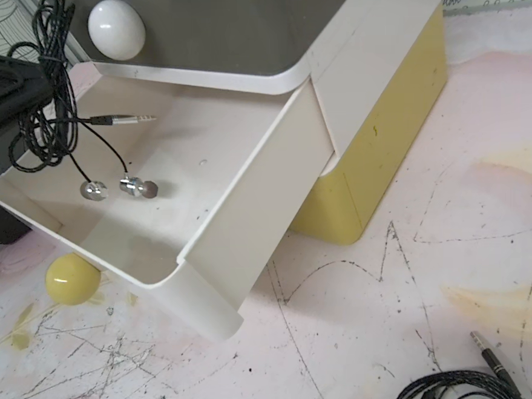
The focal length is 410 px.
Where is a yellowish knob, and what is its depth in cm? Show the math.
Position in the image: (71, 275)
Edge pixels: (50, 266), (91, 296)
Span in the image = √((91 - 50)² + (296 - 266)²) = 51 px
Physical span ≈ 2.8 cm
Depth = focal length · physical span / span in the image = 410 · 2.8 / 51 = 22.5 cm
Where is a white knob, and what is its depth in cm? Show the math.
Position in the image: (115, 22)
Edge pixels: (95, 45), (137, 14)
Span in the image = √((137 - 95)² + (45 - 14)²) = 52 px
Physical span ≈ 2.8 cm
Depth = focal length · physical span / span in the image = 410 · 2.8 / 52 = 22.1 cm
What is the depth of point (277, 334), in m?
0.293
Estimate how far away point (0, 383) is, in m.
0.357
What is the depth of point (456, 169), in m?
0.323
